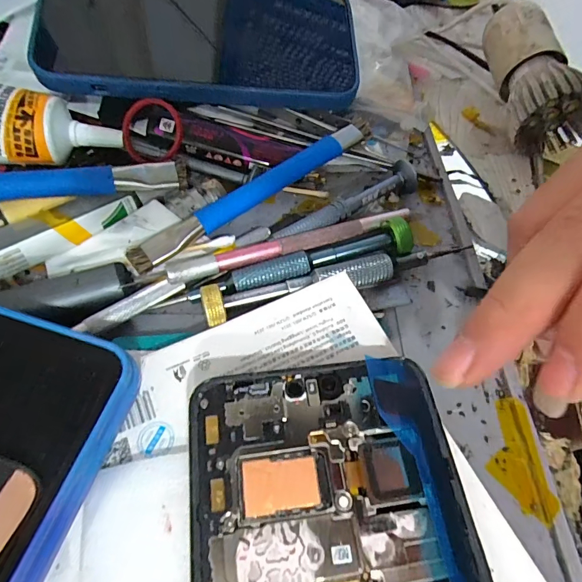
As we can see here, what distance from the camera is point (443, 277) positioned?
0.180 meters

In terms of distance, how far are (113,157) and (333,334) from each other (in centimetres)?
14.2

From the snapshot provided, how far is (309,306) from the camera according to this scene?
156 millimetres

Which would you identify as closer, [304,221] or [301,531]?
[301,531]

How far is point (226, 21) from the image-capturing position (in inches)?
9.70

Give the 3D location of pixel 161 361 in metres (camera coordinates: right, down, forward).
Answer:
(-0.047, 0.026, 0.144)

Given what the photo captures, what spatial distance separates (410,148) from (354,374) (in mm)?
158

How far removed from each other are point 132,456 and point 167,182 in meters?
0.117

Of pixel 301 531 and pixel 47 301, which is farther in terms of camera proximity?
pixel 47 301

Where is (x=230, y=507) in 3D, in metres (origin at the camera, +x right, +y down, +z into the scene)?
(-0.017, 0.061, 0.110)

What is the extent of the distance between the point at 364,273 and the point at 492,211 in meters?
0.091

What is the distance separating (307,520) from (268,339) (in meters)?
0.062

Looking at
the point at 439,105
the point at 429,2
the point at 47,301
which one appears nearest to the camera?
the point at 47,301

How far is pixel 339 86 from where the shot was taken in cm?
28.2

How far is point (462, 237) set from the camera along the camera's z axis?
0.193 meters

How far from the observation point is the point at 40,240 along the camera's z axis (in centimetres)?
16.2

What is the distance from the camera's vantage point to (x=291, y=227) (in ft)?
0.604

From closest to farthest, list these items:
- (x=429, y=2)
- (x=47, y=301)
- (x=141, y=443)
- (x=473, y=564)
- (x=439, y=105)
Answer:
1. (x=473, y=564)
2. (x=141, y=443)
3. (x=47, y=301)
4. (x=439, y=105)
5. (x=429, y=2)

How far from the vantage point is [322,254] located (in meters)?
0.175

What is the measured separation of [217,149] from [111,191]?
56 mm

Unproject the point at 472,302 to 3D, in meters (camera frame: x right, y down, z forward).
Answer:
(0.079, 0.005, 0.172)

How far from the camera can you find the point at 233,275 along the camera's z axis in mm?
168

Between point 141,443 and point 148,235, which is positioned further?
point 148,235
